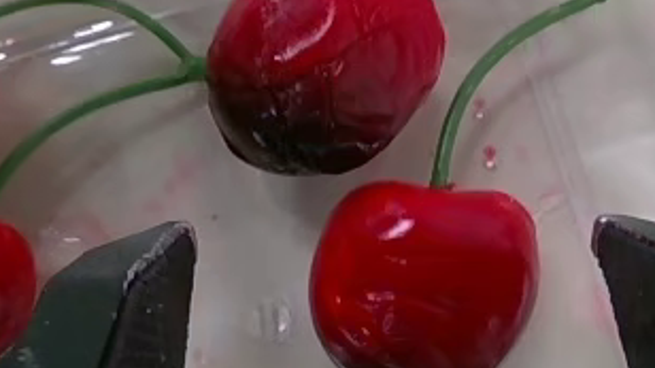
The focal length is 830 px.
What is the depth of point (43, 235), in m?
0.130
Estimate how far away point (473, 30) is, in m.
0.133
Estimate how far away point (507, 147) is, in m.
0.130
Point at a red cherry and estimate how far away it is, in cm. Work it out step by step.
Location: (328, 43)
Opposite edges: (214, 43), (428, 92)
Apparent size = √((428 − 214)² + (92 − 43)²) = 220 px
Physical size ≈ 3.1 cm
Depth = focal length × physical size ÷ apparent size = 830 × 3.1 ÷ 220 = 11.7 cm
